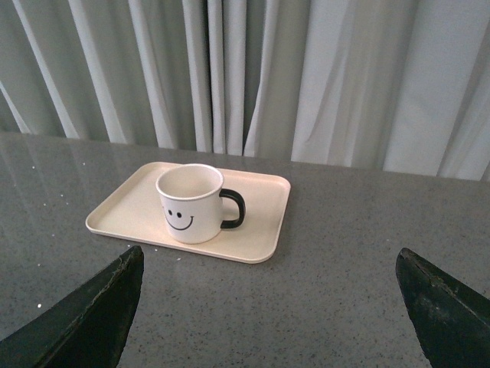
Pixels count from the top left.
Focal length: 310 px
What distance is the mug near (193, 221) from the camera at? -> Depth: 16.4 inches.
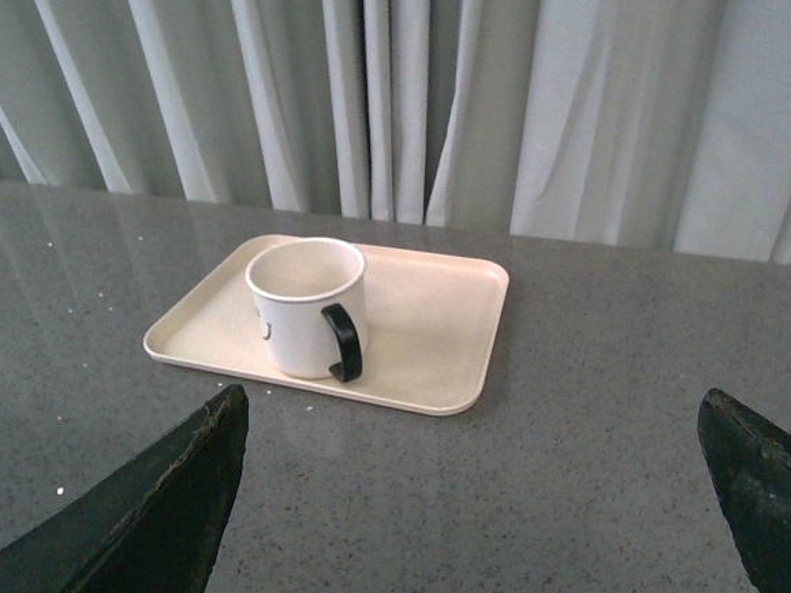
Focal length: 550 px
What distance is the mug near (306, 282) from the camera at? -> Depth: 18.7 inches.
